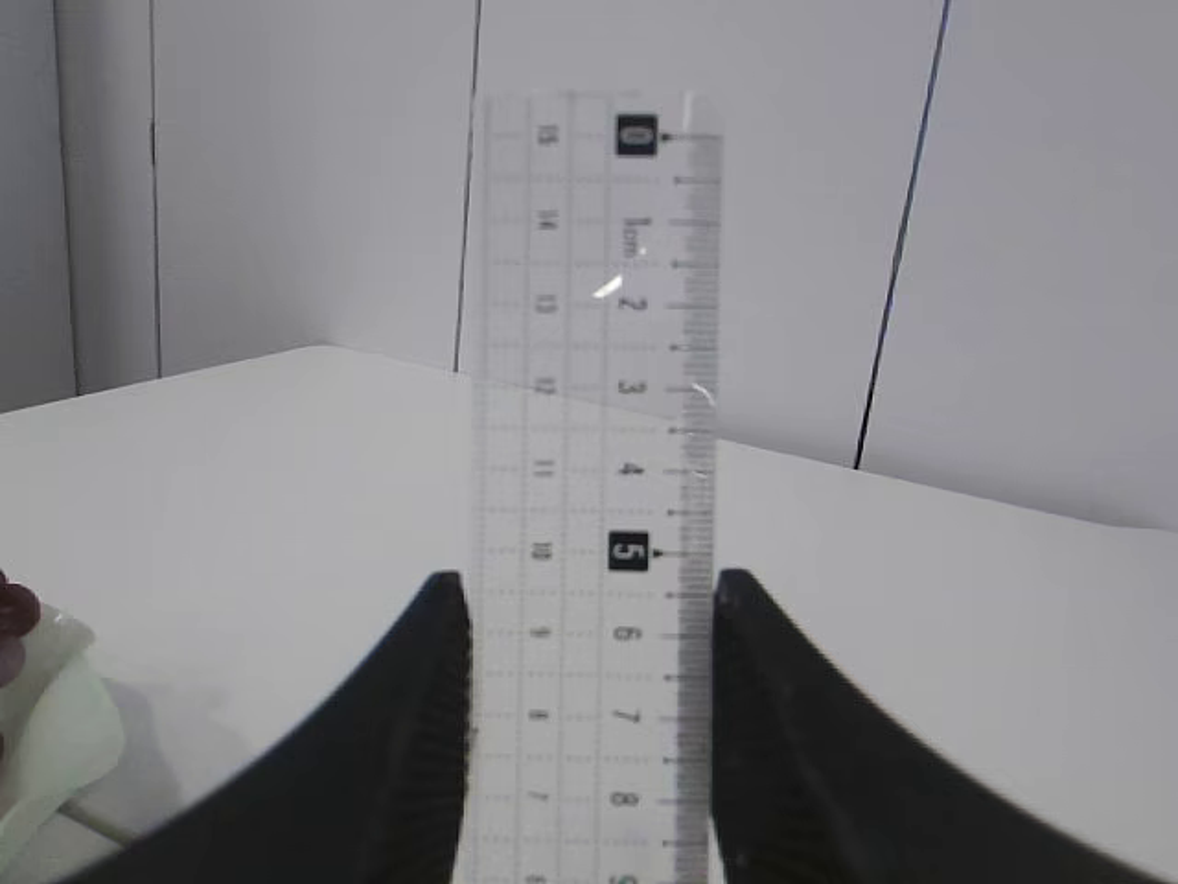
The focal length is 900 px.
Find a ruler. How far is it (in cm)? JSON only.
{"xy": [595, 271], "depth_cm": 11.8}
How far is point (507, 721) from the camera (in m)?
0.12
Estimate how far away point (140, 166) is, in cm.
104.7
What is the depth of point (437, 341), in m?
0.93
